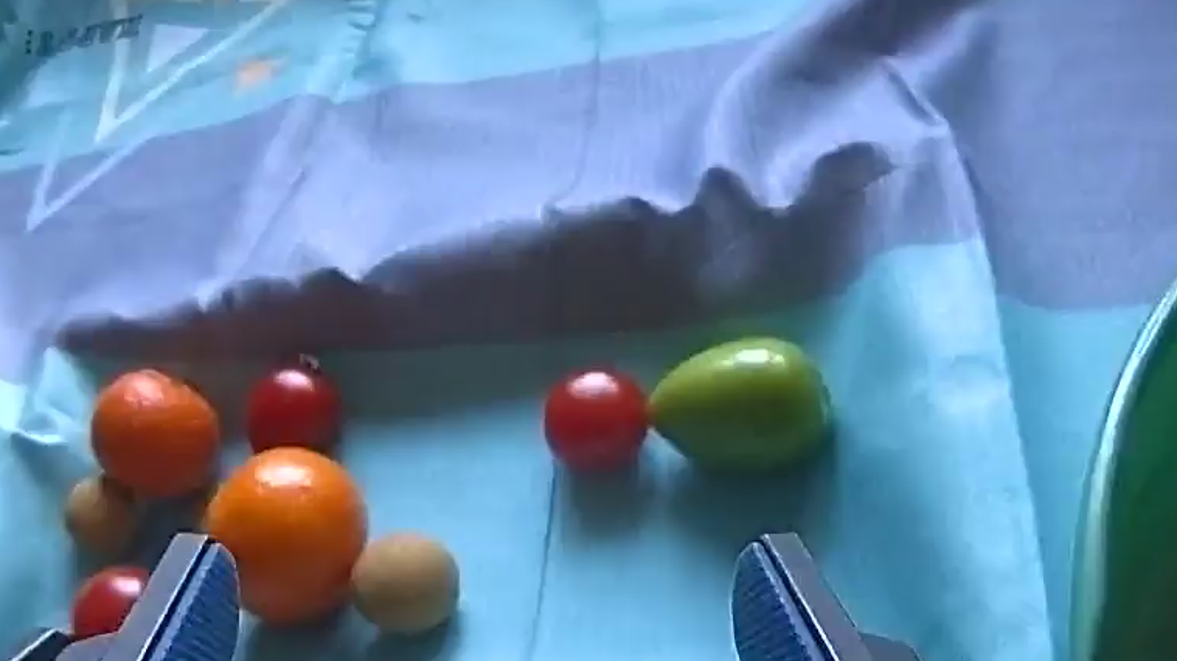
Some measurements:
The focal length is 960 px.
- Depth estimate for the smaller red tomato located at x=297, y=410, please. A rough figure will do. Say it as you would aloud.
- Twenty-eight centimetres
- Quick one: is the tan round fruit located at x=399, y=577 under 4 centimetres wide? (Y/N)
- Y
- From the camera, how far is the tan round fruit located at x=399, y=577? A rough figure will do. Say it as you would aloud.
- Twenty-three centimetres
